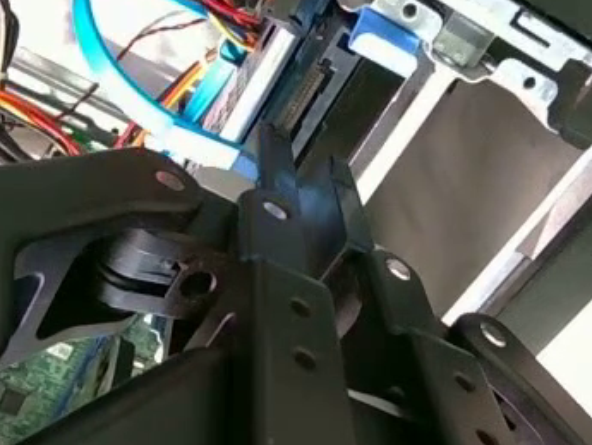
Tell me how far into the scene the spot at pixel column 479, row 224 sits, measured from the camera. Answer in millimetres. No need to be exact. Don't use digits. Two hundred thirty millimetres
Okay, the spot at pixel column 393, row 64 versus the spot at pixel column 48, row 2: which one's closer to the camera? The spot at pixel column 393, row 64
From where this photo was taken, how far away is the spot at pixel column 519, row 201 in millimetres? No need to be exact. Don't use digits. One hundred ninety-nine millimetres
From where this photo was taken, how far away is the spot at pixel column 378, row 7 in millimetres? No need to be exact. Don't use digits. One hundred sixty millimetres
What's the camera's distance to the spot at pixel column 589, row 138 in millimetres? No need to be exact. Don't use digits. One hundred sixty-seven millimetres
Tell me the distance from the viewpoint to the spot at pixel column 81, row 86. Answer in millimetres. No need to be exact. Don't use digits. Three hundred twenty-seven millimetres
